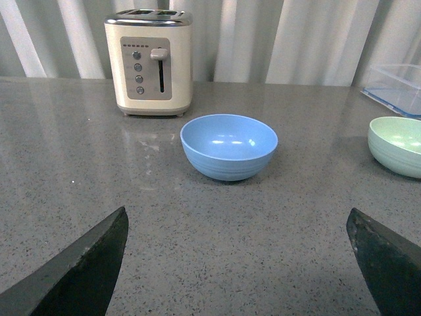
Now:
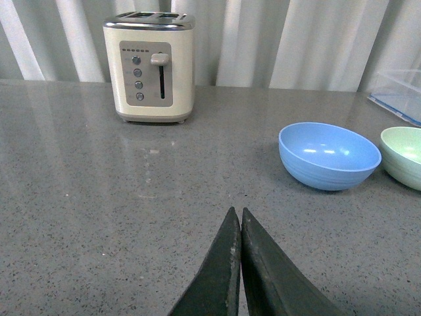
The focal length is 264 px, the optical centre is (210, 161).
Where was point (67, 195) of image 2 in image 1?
[73, 181]
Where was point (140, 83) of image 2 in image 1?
[140, 78]
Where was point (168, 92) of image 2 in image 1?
[167, 86]
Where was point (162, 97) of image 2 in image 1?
[162, 91]
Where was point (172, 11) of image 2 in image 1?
[170, 9]
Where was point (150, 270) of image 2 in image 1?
[152, 246]
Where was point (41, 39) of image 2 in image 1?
[42, 37]
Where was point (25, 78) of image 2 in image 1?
[27, 75]
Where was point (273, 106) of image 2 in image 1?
[269, 100]
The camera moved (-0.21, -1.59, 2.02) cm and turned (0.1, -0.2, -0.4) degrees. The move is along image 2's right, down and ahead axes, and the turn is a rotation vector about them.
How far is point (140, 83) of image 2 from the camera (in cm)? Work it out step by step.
In image 1: (140, 78)
Lens distortion: small
With the camera's turn undone = (140, 78) rotated by (-0.1, 0.2, 0.4) degrees = (142, 78)
Shift in y = 78 - 83 = -5 px, too small to triangulate
Depth by eye ≈ 45.1 cm
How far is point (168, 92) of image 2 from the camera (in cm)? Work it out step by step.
In image 1: (167, 86)
Lens distortion: small
With the camera's turn undone = (167, 86) rotated by (-0.1, 0.2, 0.4) degrees = (168, 86)
Shift in y = 86 - 92 = -6 px, too small to triangulate
Depth by eye ≈ 46.2 cm
